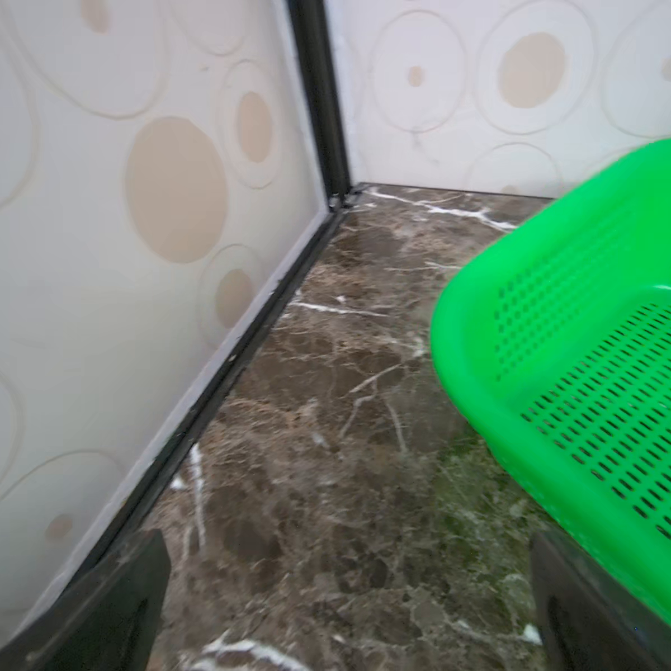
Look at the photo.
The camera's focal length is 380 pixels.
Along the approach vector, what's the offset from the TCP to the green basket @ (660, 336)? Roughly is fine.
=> 0.17 m.
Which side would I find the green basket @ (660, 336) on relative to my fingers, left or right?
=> Right.
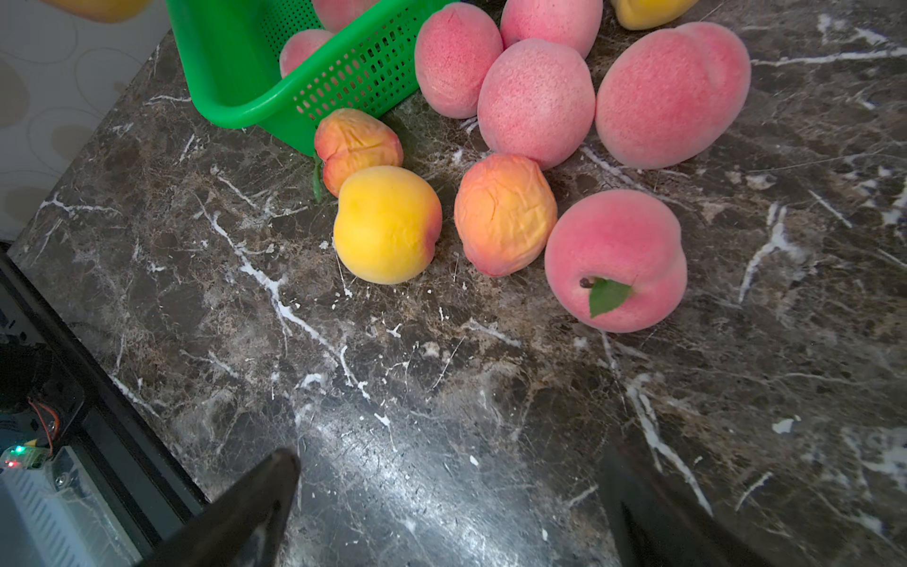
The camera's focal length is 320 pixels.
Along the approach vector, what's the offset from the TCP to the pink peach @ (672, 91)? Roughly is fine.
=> 0.14 m.
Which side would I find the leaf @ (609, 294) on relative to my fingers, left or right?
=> Right.
